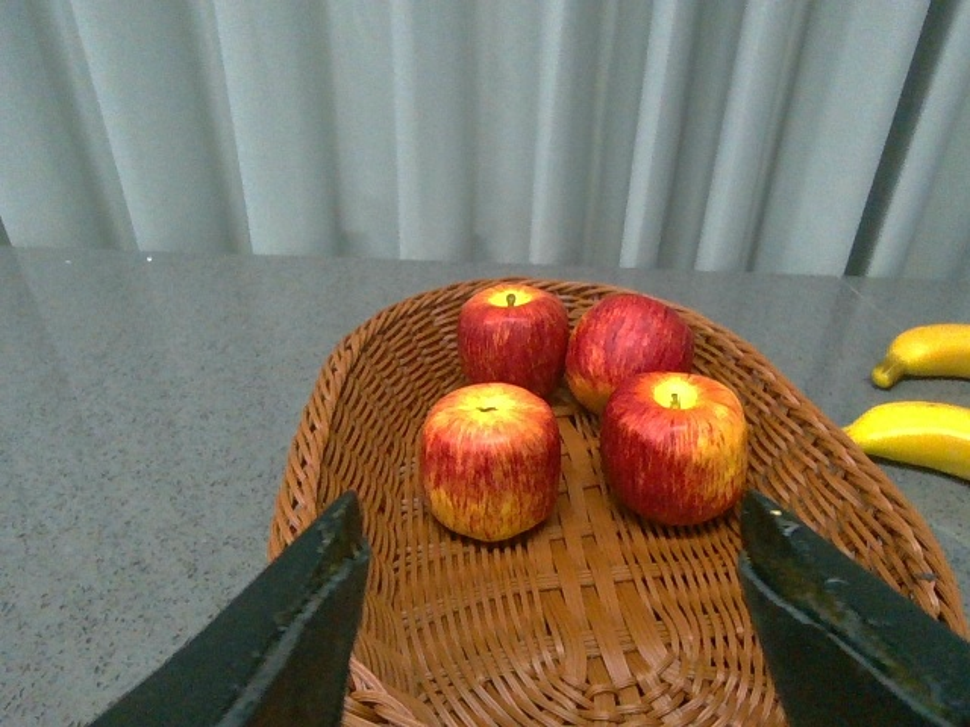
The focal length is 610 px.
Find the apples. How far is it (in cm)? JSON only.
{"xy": [488, 459], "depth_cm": 25.0}
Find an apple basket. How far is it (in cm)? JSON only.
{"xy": [607, 608], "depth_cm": 25.3}
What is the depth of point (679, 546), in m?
0.28
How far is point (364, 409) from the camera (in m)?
0.32
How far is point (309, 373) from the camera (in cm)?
43.7
